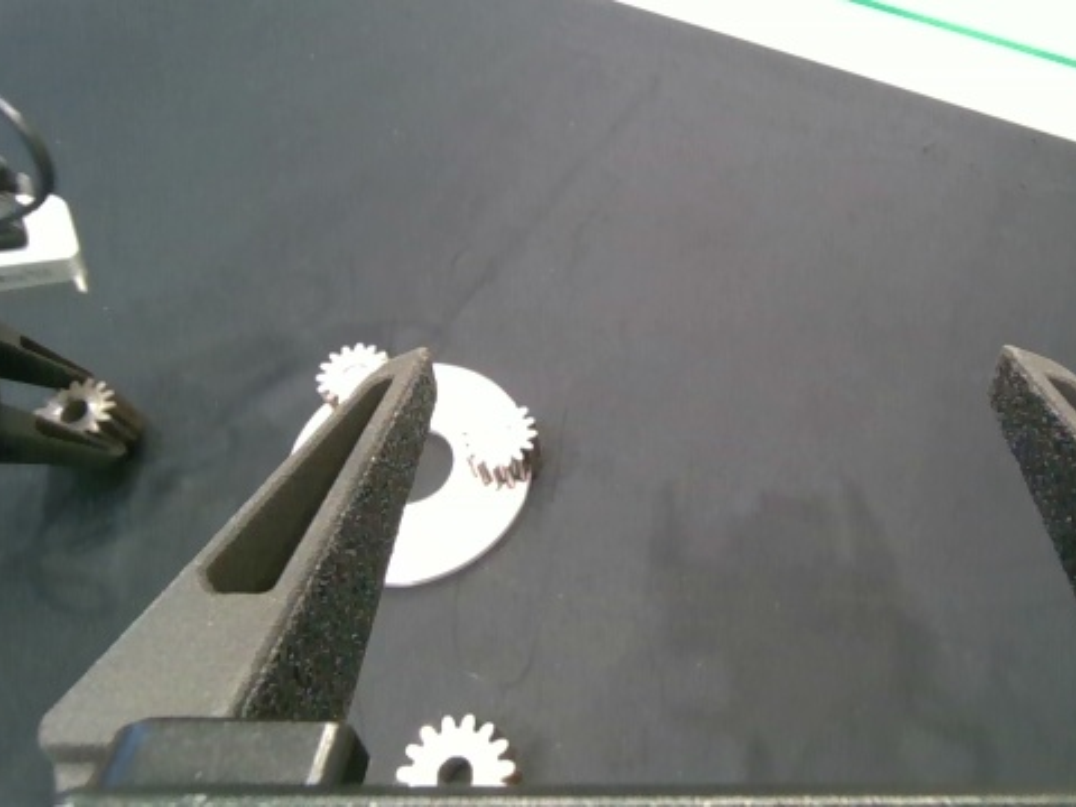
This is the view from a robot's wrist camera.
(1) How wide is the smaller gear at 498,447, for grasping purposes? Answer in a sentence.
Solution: The real-world width of the smaller gear at 498,447 is close to 0.040 m.
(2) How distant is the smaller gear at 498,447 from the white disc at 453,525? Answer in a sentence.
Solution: The actual distance between the white disc at 453,525 and the smaller gear at 498,447 is close to 0.050 m.
